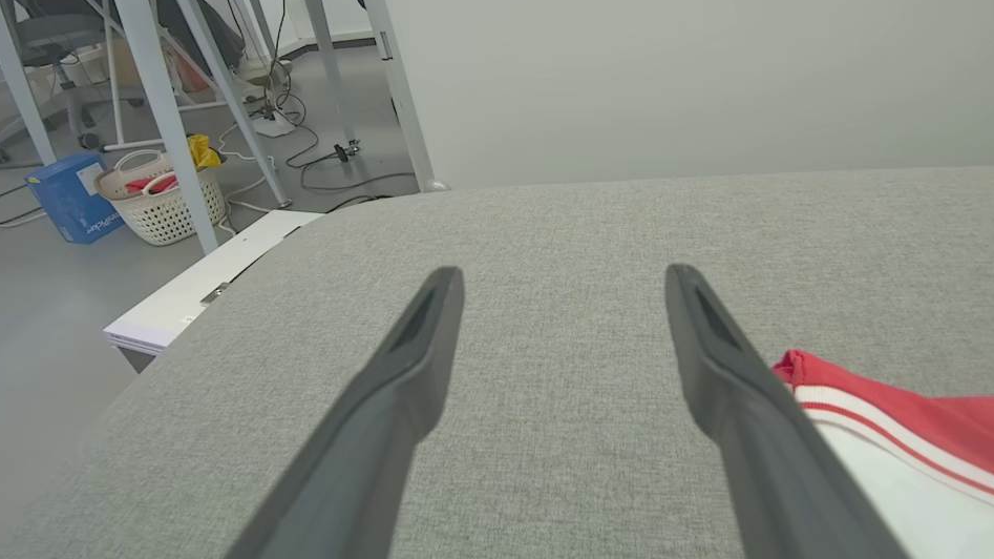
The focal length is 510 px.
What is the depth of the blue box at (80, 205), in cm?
134.6
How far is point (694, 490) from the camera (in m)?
0.20
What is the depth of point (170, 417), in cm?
28.5
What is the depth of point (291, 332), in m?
0.33
